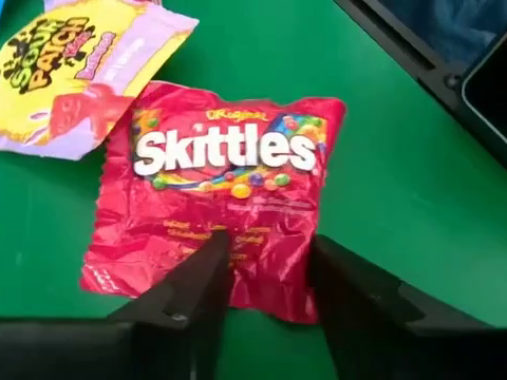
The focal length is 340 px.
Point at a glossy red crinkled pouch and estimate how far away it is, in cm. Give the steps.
Location: (217, 162)
Opposite edges: (101, 180), (318, 210)
Apparent size = sqrt((318 - 101)^2 + (210 - 180)^2) = 219 px
Real size ≈ 7.1 cm
Distance = focal length * real size / apparent size = 340 * 7.1 / 219 = 11.0 cm
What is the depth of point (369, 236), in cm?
10.6
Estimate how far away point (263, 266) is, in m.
0.105
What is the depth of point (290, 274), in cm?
10.3
